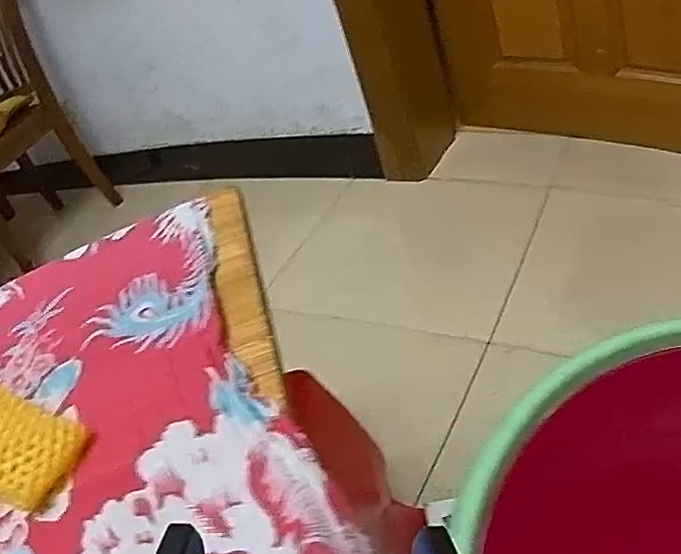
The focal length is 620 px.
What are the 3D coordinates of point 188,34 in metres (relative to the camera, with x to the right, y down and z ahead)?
(-0.380, -0.640, 1.484)

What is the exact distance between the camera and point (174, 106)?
167.8cm

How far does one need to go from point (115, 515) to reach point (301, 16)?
50.78 inches

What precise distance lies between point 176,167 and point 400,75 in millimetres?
816

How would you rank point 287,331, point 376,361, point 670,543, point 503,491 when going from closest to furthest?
point 503,491
point 670,543
point 376,361
point 287,331

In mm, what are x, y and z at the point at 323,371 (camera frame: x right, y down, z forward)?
(-30, 166, 1073)

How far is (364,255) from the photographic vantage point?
1.30 meters

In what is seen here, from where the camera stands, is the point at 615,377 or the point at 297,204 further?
the point at 297,204

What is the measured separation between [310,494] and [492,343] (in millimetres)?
833

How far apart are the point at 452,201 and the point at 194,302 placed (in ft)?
3.59

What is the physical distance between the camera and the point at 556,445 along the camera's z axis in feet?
0.85

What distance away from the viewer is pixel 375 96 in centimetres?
136.6

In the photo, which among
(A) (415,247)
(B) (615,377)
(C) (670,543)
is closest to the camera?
(B) (615,377)

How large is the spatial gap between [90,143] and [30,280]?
166.8cm

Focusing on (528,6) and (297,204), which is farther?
(297,204)

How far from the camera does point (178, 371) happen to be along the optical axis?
0.30 meters

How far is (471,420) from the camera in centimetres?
90.7

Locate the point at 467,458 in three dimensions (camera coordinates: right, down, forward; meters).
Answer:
(0.187, 0.258, 0.855)

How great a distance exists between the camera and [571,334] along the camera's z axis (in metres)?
0.98

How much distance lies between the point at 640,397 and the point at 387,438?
0.69 meters

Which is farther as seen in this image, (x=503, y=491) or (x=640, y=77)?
(x=640, y=77)

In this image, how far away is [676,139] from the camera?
4.225 ft

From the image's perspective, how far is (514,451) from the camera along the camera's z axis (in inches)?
9.41
